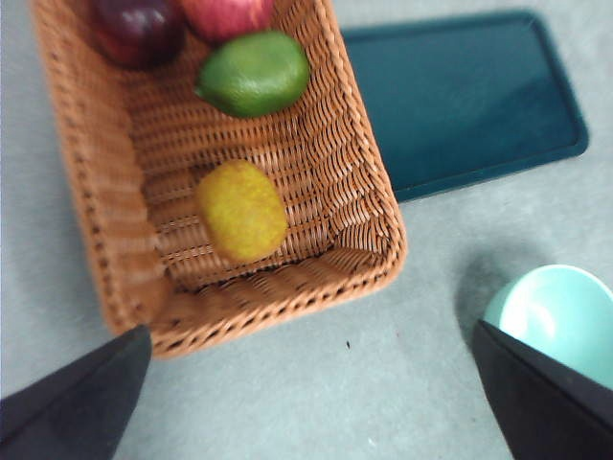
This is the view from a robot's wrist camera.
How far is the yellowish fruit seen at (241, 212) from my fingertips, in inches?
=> 6.6 in
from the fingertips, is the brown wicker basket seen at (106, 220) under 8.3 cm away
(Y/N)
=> N
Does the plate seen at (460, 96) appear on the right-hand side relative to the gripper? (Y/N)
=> Y
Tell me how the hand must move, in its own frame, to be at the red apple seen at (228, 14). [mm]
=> 59 mm to the left, 105 mm up and 227 mm forward
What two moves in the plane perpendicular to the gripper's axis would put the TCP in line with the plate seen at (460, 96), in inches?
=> 5.4 in to the right and 1.8 in up
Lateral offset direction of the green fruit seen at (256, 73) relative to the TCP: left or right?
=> Left
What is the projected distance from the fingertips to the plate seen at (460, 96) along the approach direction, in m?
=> 0.326 m
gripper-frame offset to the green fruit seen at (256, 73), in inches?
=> 1.6 in to the left, 2.7 in up and 8.5 in forward
